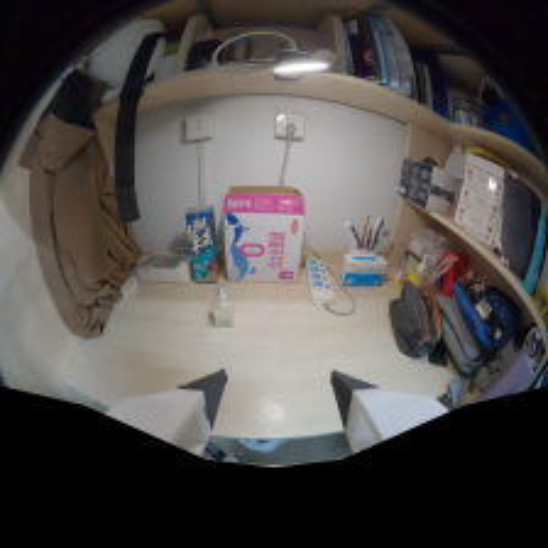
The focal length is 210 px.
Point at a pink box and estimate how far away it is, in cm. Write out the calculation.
Pixel: (265, 233)
Edges: (223, 234), (302, 234)
Span in pixels = 302 - 223 = 79 px
Actual span ≈ 22.0 cm
Depth = focal length · actual span / span in pixels = 210 · 22.0 / 79 = 58.5 cm
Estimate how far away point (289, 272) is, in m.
0.663
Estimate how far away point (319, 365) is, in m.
0.429
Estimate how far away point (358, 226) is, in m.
0.779
